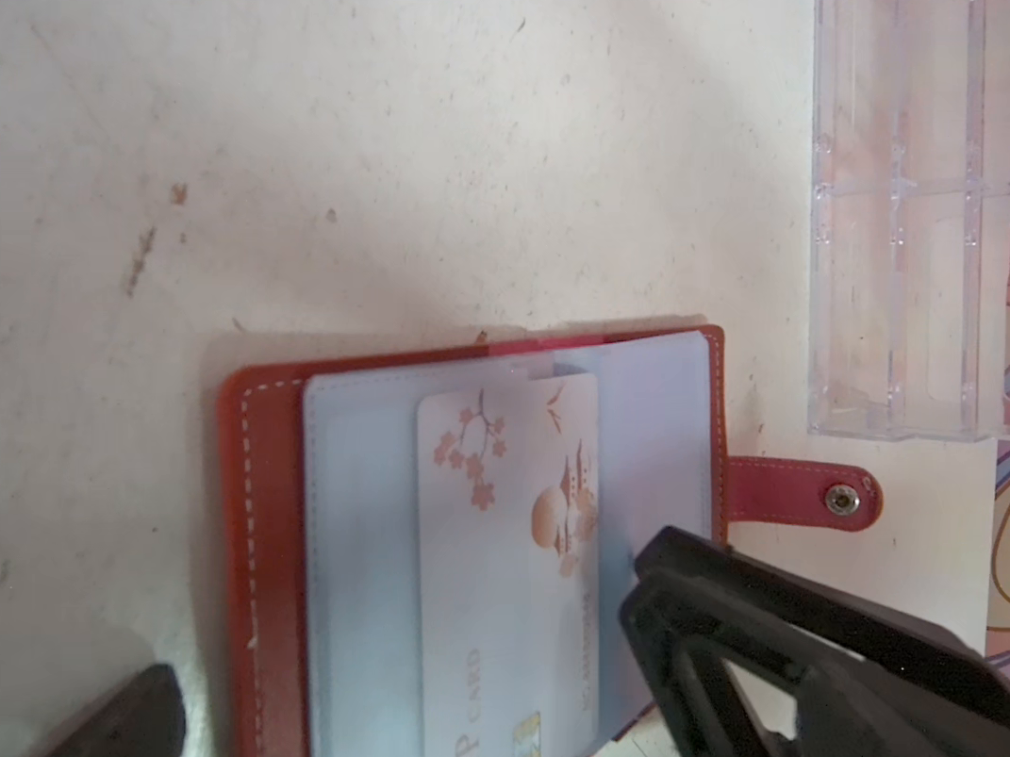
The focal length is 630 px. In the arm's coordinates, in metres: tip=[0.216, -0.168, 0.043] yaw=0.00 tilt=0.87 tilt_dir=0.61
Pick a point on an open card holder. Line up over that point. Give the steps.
Open card holder: pixel (278, 574)
Spot straight below the gripper: (382, 650)
Offset right in the picture ≈ -0.019 m
Offset up in the picture ≈ 0.017 m
Picture right, in the arm's axes = (cos(yaw), sin(yaw)) = (cos(0.00), sin(0.00)) = (1.000, 0.000)
Picture up, in the arm's axes = (-sin(yaw), cos(yaw)) = (0.000, 1.000)
Move = offset right × picture right + offset up × picture up = -0.019 × (1.000, 0.000) + 0.017 × (0.000, 1.000) = (-0.019, 0.017) m
New position = tip + move = (0.216, -0.168) + (-0.019, 0.017) = (0.197, -0.151) m
Distance to move = √((-0.019)² + 0.017²) = 0.025 m
Lined up already (within 0.02 m)? 0.025 ≥ 0.02, so no
